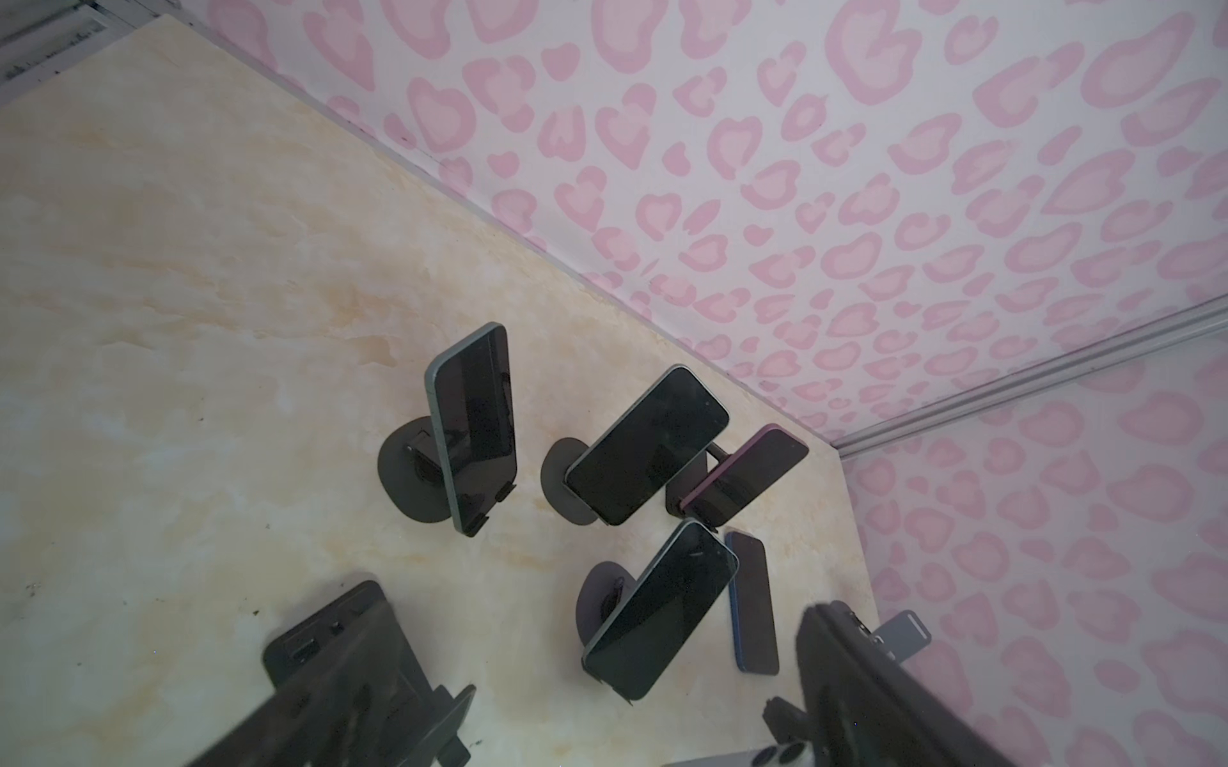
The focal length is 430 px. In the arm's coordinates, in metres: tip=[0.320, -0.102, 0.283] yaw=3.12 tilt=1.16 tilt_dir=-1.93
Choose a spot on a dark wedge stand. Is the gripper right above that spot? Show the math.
Dark wedge stand: at (416, 739)
Where the gripper would land: (331, 668)
Error right in the image: about 0.030 m
Error up in the image: about -0.030 m
Image right, in the arm's axes = (cos(yaw), sin(yaw)) = (cos(3.12), sin(3.12)) = (-1.000, 0.022)
Image up, in the arm's axes = (-sin(yaw), cos(yaw)) = (-0.022, -1.000)
Move = error right * image right + error up * image up = 0.030 * (-1.000, 0.022) + (-0.030) * (-0.022, -1.000) = (-0.029, 0.031) m
Goal = tip + move = (0.320, -0.102) + (-0.029, 0.031) = (0.291, -0.071) m
Length of the move = sqrt((-0.029)^2 + 0.031^2) = 0.042 m
Lined up (within 0.02 m)? 0.042 >= 0.02, so no
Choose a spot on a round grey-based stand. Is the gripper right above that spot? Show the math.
Round grey-based stand: at (607, 581)
Where the gripper would land: (331, 668)
Error right in the image: about 0.225 m
Error up in the image: about 0.071 m
Image right, in the arm's axes = (cos(yaw), sin(yaw)) = (cos(3.12), sin(3.12)) = (-1.000, 0.022)
Image up, in the arm's axes = (-sin(yaw), cos(yaw)) = (-0.022, -1.000)
Move = error right * image right + error up * image up = 0.225 * (-1.000, 0.022) + 0.071 * (-0.022, -1.000) = (-0.227, -0.066) m
Goal = tip + move = (0.320, -0.102) + (-0.227, -0.066) = (0.093, -0.168) m
Length of the move = sqrt((-0.227)^2 + (-0.066)^2) = 0.236 m
Lined up (within 0.02 m)? 0.236 >= 0.02, so no
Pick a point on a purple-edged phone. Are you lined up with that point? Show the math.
Purple-edged phone: at (774, 451)
Where the gripper would land: (331, 668)
Error right in the image: about 0.344 m
Error up in the image: about 0.184 m
Image right, in the arm's axes = (cos(yaw), sin(yaw)) = (cos(3.12), sin(3.12)) = (-1.000, 0.022)
Image up, in the arm's axes = (-sin(yaw), cos(yaw)) = (-0.022, -1.000)
Move = error right * image right + error up * image up = 0.344 * (-1.000, 0.022) + 0.184 * (-0.022, -1.000) = (-0.348, -0.176) m
Goal = tip + move = (0.320, -0.102) + (-0.348, -0.176) = (-0.028, -0.278) m
Length of the move = sqrt((-0.348)^2 + (-0.176)^2) = 0.390 m
Lined up (within 0.02 m)? 0.390 >= 0.02, so no
